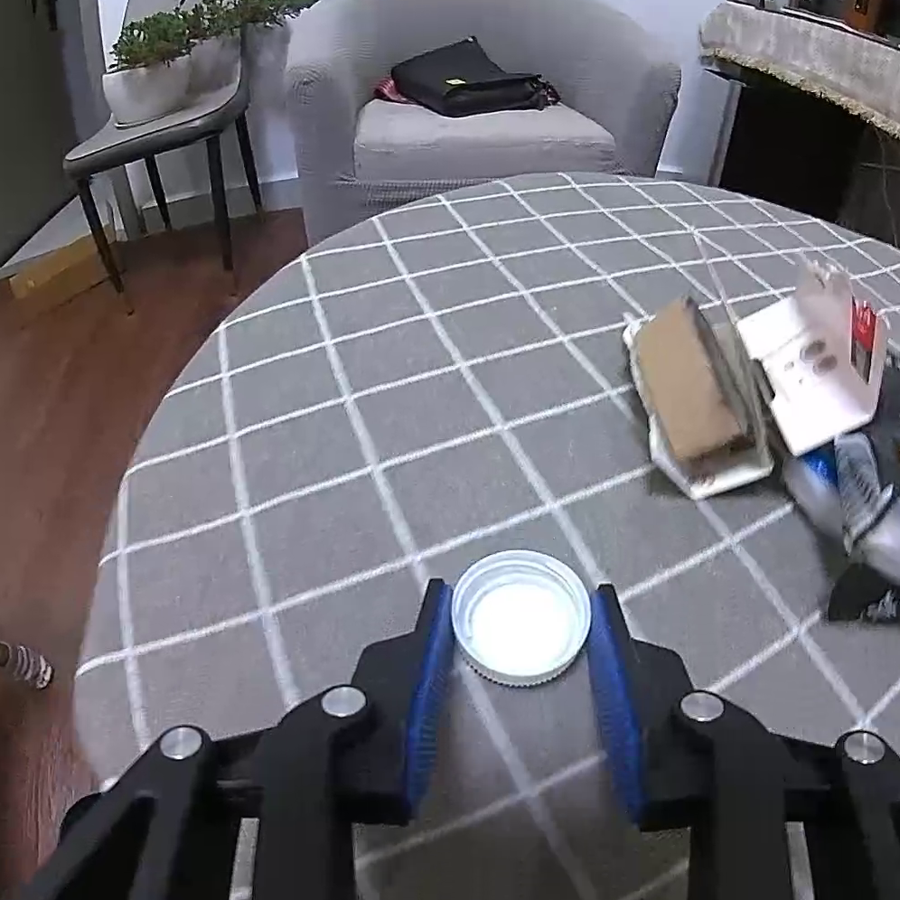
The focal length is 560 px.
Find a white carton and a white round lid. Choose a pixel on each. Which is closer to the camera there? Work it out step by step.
White carton: pixel (814, 376), depth ≈ 15.1 cm
White round lid: pixel (522, 629), depth ≈ 12.0 cm
Compare the depths: 12.0 < 15.1
Answer: white round lid
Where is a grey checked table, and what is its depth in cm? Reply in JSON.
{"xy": [362, 439], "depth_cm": 16.5}
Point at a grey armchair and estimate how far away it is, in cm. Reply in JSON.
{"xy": [487, 142], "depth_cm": 86.7}
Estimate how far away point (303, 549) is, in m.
0.138
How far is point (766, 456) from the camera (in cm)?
14.8
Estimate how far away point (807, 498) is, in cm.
15.0
